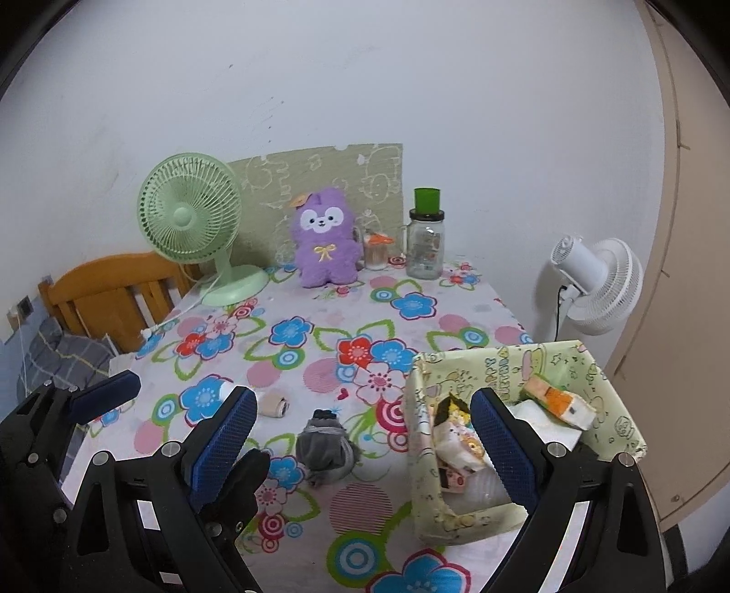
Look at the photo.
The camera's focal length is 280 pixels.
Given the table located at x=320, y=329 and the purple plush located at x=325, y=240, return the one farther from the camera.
The purple plush.
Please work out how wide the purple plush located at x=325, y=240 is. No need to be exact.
Roughly 5 inches.
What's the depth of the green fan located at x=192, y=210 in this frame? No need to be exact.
Roughly 16 inches.
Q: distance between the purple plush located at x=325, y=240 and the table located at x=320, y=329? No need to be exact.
Roughly 8 inches.
